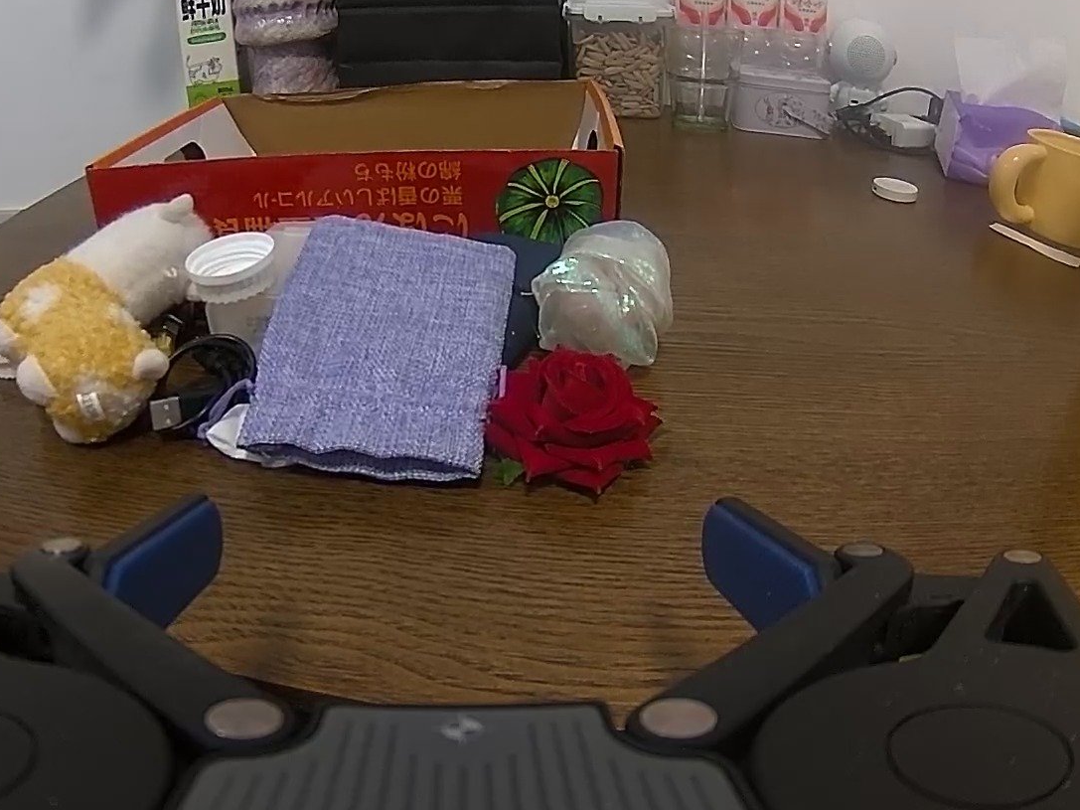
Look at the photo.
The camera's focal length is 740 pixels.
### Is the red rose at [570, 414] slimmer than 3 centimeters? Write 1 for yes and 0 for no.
0

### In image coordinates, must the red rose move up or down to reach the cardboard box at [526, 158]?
up

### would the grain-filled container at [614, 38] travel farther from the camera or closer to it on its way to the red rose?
closer

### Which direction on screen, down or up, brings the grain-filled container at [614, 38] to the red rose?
down

